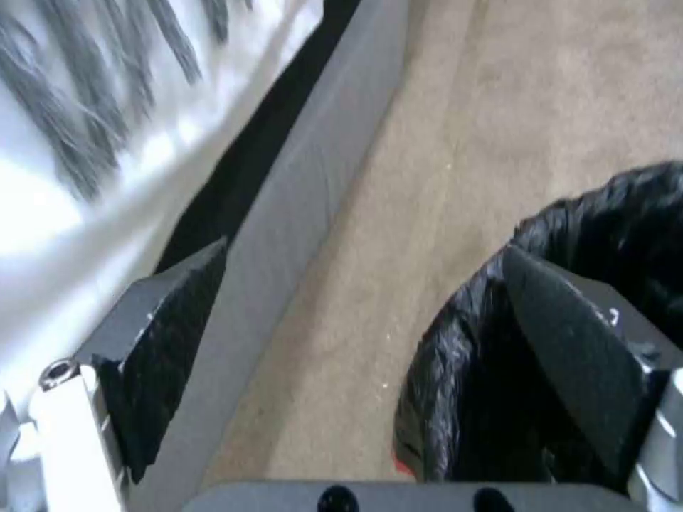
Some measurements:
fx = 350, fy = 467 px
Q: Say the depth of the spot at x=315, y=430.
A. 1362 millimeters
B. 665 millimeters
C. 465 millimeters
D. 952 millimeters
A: C
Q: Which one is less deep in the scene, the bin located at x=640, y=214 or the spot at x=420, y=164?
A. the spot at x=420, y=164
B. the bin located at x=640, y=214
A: B
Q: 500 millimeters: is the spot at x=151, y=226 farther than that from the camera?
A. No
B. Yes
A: A
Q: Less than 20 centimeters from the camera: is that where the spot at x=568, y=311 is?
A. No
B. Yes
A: B
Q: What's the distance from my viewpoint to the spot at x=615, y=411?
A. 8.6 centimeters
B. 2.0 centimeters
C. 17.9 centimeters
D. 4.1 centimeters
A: A
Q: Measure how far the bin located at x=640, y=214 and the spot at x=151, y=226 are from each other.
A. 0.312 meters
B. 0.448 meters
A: A
